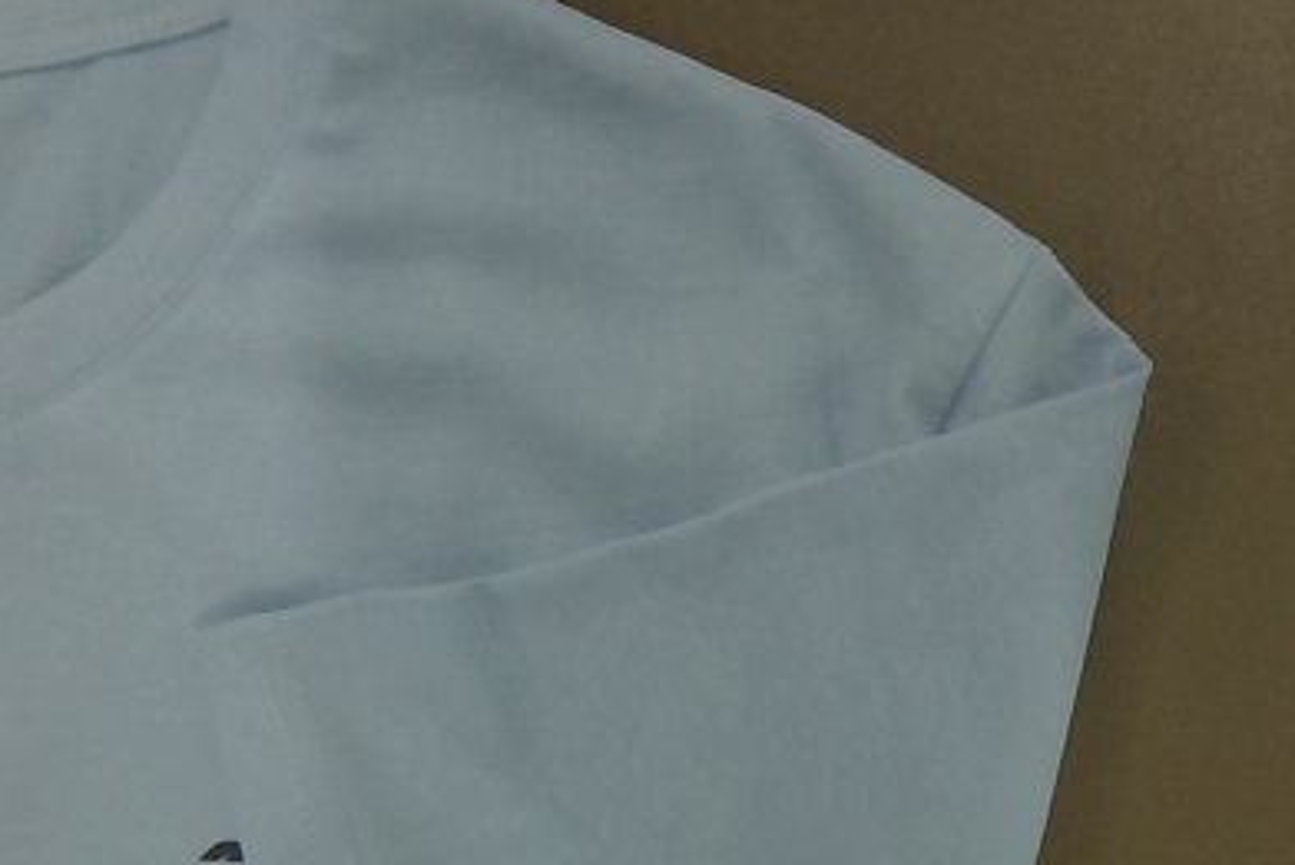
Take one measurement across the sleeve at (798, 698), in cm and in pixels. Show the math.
Actual size ≈ 13.6 cm
Edge pixels: (348, 596), (1058, 758)
Apparent size = √((1058 - 348)² + (758 - 596)²) = 728 px
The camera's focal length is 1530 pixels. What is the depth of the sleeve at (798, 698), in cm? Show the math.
Distance from the camera = focal length × actual size / apparent size = 1530 × 13.6 / 728 = 28.6 cm
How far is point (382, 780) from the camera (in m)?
0.288
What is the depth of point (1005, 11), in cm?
27.9
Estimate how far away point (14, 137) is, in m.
0.298
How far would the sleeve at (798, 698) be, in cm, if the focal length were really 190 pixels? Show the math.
Distance from the camera = focal length × actual size / apparent size = 190 × 13.6 / 728 = 3.5 cm
